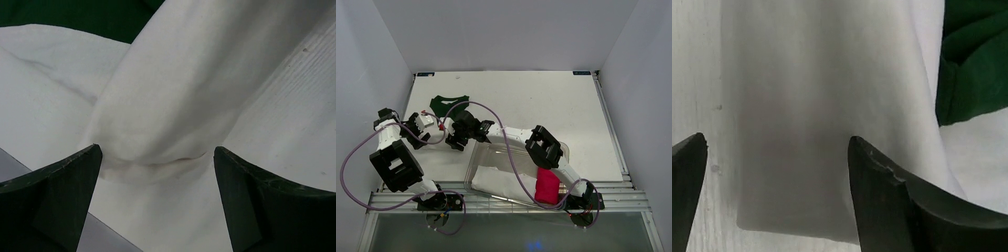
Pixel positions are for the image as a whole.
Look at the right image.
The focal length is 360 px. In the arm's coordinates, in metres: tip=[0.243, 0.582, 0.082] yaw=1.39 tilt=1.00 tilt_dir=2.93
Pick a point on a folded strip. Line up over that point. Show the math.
Folded strip: pixel (827, 64)
Going straight down, the gripper lands at: (775, 144)
Offset right in the picture ≈ 0.024 m
Offset up in the picture ≈ 0.036 m
Picture right, in the arm's axes = (cos(yaw), sin(yaw)) = (cos(1.39), sin(1.39)) = (0.180, 0.984)
Picture up, in the arm's axes = (-sin(yaw), cos(yaw)) = (-0.984, 0.180)
Move = offset right · picture right + offset up · picture up = 0.024 · (0.180, 0.984) + 0.036 · (-0.984, 0.180) = (-0.031, 0.030) m
Target = tip + move = (0.243, 0.582) + (-0.031, 0.030) = (0.212, 0.612) m
Distance to move = √((-0.031)² + 0.030²) = 0.043 m
Lined up already (within 0.02 m)? 0.043 ≥ 0.02, so no
